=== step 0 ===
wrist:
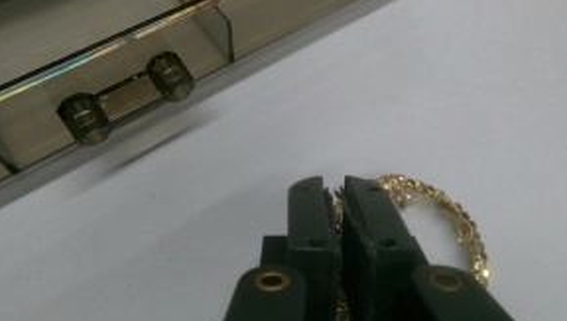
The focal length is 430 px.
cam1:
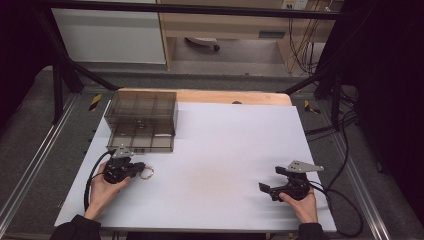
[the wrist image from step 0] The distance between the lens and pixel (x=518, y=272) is 11.6 cm.
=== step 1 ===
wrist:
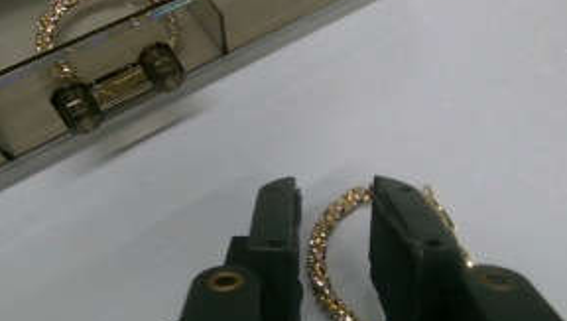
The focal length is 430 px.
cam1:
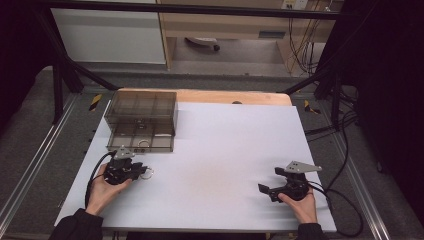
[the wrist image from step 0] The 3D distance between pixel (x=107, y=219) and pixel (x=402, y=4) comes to 12.8 cm.
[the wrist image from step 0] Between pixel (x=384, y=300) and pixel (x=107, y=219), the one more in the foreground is pixel (x=384, y=300).
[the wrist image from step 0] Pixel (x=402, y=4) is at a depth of 16.4 cm.
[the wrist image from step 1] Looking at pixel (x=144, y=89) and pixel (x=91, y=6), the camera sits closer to pixel (x=144, y=89).
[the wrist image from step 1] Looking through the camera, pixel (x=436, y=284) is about 6.9 cm away.
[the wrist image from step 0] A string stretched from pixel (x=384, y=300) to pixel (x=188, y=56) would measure 8.9 cm.
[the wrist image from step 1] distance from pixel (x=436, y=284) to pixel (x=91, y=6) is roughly 14.6 cm
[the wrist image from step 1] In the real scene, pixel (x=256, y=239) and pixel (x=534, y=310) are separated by 4.4 cm, point to point.
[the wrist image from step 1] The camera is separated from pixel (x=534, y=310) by 5.9 cm.
